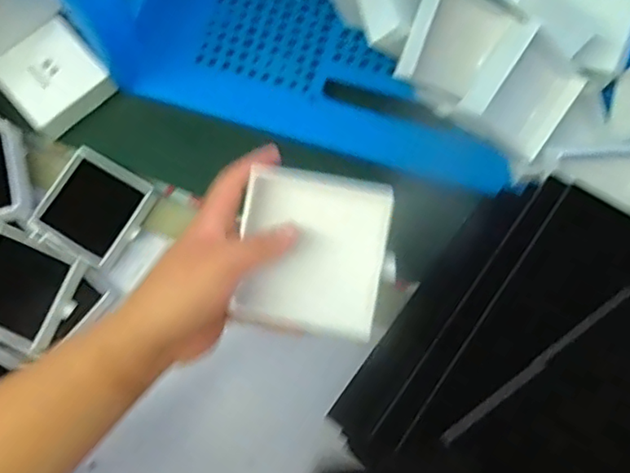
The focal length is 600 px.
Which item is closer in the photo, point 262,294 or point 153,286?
point 153,286

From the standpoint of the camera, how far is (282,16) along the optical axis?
647 millimetres

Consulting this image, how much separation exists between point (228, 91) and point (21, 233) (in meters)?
0.253

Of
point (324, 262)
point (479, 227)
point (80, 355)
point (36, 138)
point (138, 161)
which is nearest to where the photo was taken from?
point (80, 355)

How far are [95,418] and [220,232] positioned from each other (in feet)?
0.433

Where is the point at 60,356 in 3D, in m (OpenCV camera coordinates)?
(-0.147, 0.069, 0.337)

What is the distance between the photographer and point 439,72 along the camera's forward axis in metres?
0.588

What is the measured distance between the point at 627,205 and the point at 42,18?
60.6cm

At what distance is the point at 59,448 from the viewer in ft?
1.143

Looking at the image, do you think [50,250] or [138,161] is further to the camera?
[138,161]

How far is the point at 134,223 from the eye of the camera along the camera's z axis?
580 mm

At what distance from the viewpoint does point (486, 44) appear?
572mm

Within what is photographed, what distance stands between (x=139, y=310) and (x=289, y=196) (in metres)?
0.114

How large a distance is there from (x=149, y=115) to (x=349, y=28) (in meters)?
0.244

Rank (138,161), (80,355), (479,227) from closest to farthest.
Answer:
(80,355) → (479,227) → (138,161)

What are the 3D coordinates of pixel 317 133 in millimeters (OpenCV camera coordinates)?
(2, -108, 626)

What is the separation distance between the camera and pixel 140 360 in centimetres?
33.3

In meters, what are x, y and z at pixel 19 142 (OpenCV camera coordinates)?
(-0.295, -0.094, 0.583)

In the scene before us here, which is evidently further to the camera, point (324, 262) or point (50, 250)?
point (50, 250)

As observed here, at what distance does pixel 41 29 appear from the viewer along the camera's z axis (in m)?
0.619

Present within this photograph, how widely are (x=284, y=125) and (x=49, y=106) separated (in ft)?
0.809

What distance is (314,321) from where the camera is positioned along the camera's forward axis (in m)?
0.361

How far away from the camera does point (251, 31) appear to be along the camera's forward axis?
2.107ft
